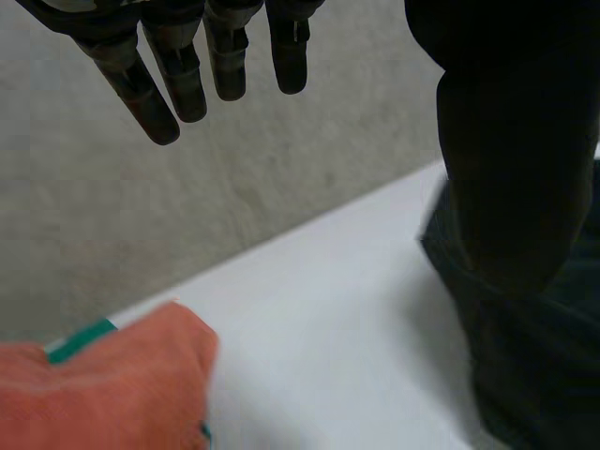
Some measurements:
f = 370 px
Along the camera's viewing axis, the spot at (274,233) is seventy-four centimetres out.
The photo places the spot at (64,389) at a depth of thirty centimetres.
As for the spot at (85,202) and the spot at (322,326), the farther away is the spot at (85,202).
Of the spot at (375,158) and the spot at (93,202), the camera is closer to the spot at (93,202).
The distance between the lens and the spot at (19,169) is fifty-two centimetres.
